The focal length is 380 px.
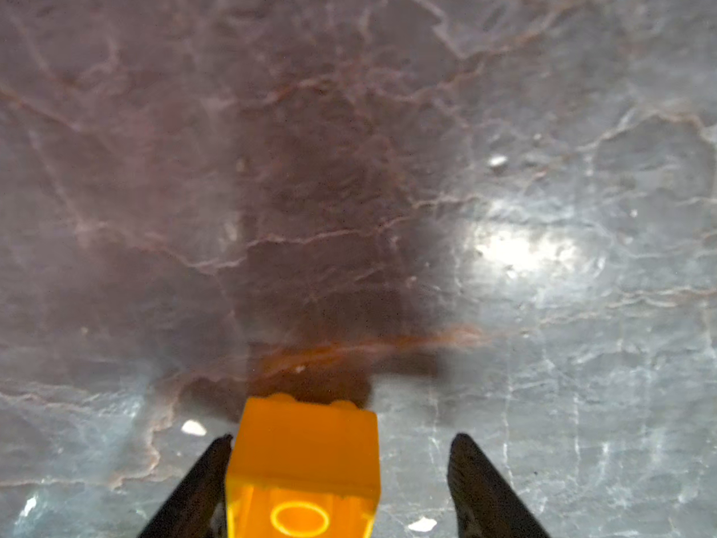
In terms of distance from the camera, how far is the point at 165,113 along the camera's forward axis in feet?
0.21

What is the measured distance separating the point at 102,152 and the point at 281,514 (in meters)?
0.08

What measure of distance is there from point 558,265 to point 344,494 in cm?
6.2

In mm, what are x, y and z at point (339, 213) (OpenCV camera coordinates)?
(-4, -10, 75)

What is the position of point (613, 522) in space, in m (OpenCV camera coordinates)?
(0.080, 0.074, 0.132)

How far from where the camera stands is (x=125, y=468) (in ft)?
0.39

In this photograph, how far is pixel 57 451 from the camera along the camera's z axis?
0.11 m

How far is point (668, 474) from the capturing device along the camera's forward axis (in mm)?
118

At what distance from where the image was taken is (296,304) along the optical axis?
87 millimetres

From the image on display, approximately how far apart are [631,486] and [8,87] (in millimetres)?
176

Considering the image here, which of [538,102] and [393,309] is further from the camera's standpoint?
[393,309]

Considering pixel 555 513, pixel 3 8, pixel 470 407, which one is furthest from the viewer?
pixel 555 513

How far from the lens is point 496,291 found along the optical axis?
0.278ft

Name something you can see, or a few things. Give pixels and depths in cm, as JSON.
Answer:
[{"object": "lone yellow brick", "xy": [302, 490], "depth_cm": 8.2}]

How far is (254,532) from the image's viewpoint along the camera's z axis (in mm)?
89

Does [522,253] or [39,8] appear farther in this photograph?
[522,253]

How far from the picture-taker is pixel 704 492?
0.403 feet

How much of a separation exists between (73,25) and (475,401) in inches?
4.37
